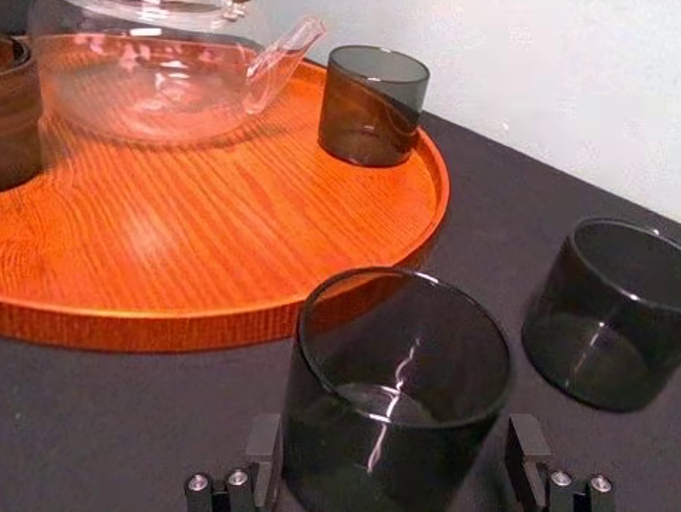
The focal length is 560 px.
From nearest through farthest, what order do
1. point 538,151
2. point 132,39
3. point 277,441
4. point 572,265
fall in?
point 277,441, point 572,265, point 132,39, point 538,151

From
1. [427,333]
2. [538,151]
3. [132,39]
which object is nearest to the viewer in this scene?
[427,333]

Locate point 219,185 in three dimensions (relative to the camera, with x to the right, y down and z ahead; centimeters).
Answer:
(-6.7, -3.9, 31.9)

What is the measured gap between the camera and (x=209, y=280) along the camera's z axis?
9.90 inches

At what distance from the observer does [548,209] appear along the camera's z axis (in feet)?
1.209

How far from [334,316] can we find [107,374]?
0.284 feet

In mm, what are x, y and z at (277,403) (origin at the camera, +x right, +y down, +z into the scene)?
(-23, 54, 207)

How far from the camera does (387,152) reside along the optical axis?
357mm

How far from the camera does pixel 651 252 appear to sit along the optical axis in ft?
0.823

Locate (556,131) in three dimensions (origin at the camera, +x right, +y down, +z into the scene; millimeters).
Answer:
(170, -98, 431)

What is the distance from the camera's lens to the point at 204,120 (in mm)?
314

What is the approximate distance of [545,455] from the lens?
15.7 cm

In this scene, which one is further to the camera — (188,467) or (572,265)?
(572,265)

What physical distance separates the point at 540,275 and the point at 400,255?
0.090m

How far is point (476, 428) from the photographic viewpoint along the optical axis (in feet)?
0.523

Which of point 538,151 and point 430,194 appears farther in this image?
point 538,151

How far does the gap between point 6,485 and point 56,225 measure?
131 millimetres

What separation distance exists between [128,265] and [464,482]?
0.167 metres

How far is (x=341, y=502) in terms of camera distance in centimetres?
16.4

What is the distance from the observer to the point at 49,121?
0.343 m

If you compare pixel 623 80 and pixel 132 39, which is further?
pixel 623 80

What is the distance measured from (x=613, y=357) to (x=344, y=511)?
123 millimetres

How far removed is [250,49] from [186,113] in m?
0.053
